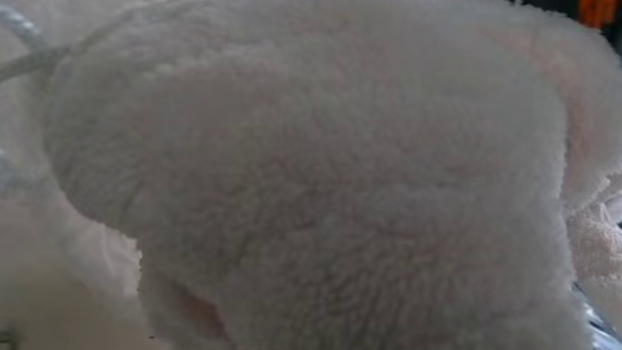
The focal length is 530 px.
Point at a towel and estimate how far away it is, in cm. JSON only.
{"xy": [346, 171], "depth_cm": 5.5}
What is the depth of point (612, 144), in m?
0.085
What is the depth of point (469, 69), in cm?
6.4
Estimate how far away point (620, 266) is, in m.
0.112
